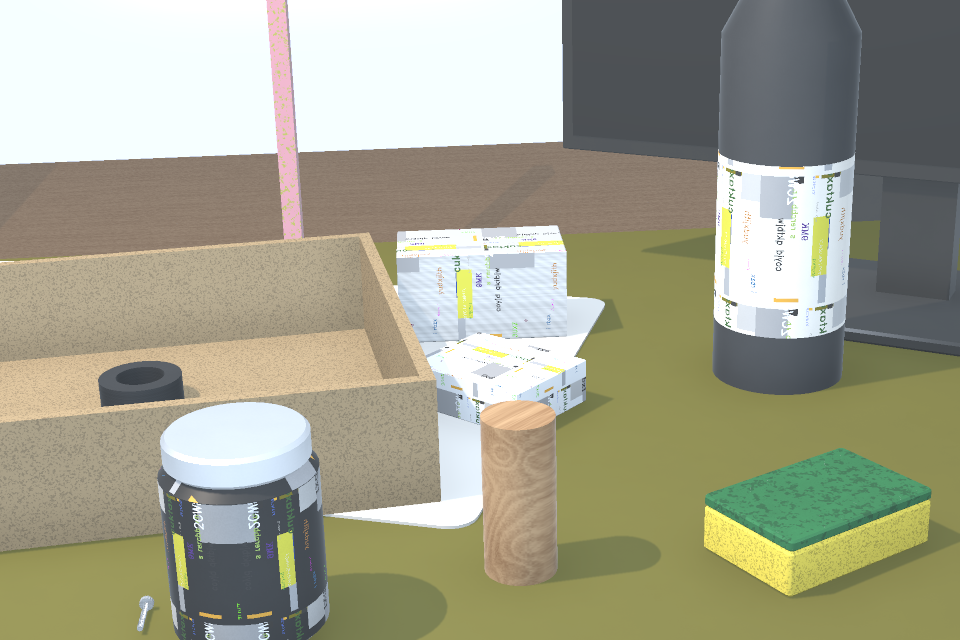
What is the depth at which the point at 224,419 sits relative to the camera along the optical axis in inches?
27.92

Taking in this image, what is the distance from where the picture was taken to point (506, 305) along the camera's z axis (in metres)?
1.088

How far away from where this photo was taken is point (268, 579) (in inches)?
26.98

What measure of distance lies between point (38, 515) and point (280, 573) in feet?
0.620

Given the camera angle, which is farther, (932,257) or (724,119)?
(932,257)

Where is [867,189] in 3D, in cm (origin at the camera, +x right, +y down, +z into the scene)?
(94.7, -31.9, 364.1)

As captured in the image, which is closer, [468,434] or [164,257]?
[468,434]

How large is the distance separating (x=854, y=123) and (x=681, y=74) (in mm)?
233

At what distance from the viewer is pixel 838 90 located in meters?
0.926

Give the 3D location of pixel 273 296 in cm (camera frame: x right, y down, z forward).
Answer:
(-15.2, -1.7, 109.6)

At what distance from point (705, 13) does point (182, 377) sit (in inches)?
18.77

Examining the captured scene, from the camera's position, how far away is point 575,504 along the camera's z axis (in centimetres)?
84.7

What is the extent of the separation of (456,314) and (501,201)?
12.027ft

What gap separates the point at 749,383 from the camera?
994 millimetres

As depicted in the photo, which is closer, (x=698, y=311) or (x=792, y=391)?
(x=792, y=391)

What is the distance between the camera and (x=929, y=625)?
71.6 cm

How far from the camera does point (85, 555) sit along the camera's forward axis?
2.643ft
